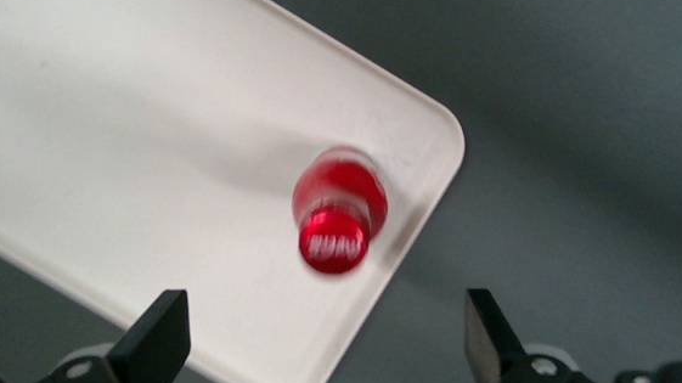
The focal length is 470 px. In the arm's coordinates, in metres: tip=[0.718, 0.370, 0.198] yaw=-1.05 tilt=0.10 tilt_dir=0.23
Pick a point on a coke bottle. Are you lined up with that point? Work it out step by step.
Coke bottle: pixel (339, 210)
Spot straight below the gripper: (326, 257)
Error right in the picture ≈ 0.006 m
Error up in the picture ≈ 0.019 m
Picture right, in the arm's axes = (cos(yaw), sin(yaw)) = (cos(-1.05), sin(-1.05)) = (0.498, -0.867)
Picture up, in the arm's axes = (-sin(yaw), cos(yaw)) = (0.867, 0.498)
Move = error right · picture right + error up · picture up = 0.006 · (0.498, -0.867) + 0.019 · (0.867, 0.498) = (0.019, 0.004) m
Target = tip + move = (0.718, 0.370) + (0.019, 0.004) = (0.737, 0.374) m
Distance to move = √(0.019² + 0.004²) = 0.019 m
Lined up (within 0.02 m)? 0.019 < 0.02, so yes
